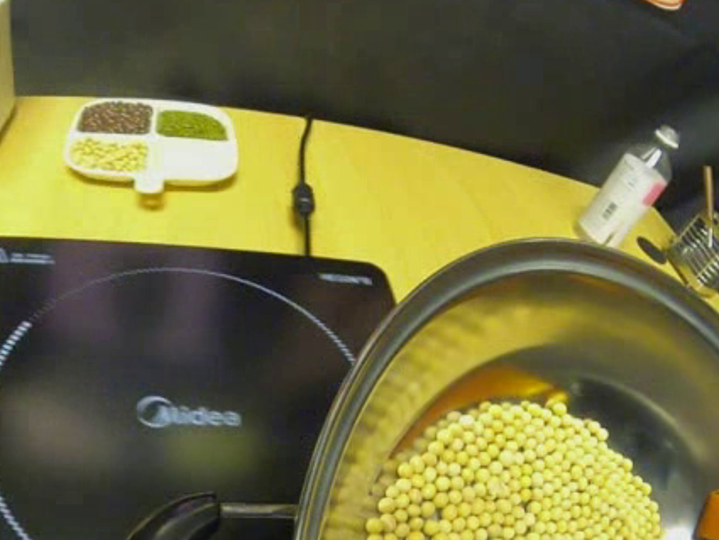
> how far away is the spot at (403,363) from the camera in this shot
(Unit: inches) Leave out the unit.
6.7
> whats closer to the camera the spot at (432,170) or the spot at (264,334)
spot at (264,334)
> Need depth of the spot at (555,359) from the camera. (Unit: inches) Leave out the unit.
8.6
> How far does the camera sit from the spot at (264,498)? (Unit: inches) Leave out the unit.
8.4
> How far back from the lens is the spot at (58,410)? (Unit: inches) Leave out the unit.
8.2
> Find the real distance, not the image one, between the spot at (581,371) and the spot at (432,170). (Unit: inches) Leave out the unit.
16.3
